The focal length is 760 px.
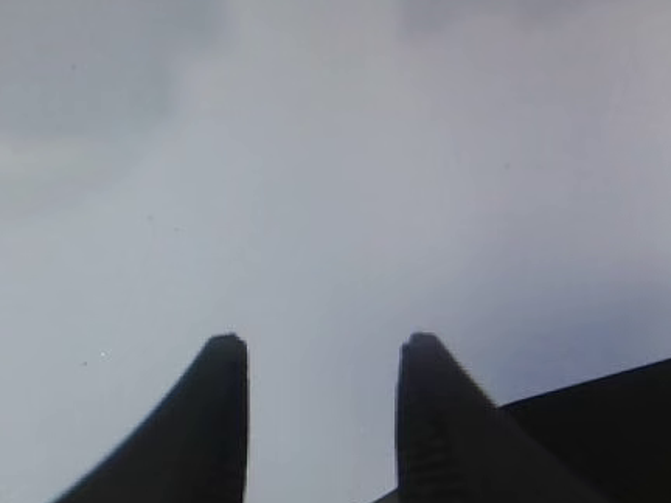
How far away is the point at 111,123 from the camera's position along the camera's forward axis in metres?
0.21

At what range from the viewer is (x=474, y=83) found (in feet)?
0.75

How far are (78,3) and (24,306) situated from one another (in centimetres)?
9.1

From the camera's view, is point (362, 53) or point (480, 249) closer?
point (362, 53)

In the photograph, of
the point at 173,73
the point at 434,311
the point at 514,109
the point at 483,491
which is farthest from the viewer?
the point at 434,311

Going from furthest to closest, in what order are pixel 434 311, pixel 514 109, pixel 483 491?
pixel 434 311 → pixel 514 109 → pixel 483 491

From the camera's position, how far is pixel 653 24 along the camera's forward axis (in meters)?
0.23

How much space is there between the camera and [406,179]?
23.7 cm

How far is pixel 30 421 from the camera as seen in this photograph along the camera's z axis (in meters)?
0.24

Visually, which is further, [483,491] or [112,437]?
[112,437]

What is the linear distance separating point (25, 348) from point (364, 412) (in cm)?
11.1

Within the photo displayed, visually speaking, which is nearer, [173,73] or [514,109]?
[173,73]

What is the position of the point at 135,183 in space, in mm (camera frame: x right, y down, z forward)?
(-59, -20, 222)

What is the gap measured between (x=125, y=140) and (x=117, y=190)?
1.5cm

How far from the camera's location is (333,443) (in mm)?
267

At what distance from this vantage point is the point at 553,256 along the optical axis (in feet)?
0.84

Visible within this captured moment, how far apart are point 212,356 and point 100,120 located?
12.5 centimetres

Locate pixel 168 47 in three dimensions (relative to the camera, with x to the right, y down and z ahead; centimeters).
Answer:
(-4.7, -5.7, 20.9)

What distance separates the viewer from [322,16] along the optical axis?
214 mm

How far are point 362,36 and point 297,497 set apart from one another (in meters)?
0.16

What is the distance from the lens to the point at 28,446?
247 mm

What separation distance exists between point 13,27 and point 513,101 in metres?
0.15

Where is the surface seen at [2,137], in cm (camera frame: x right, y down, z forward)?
(-9.3, -3.2, 21.0)
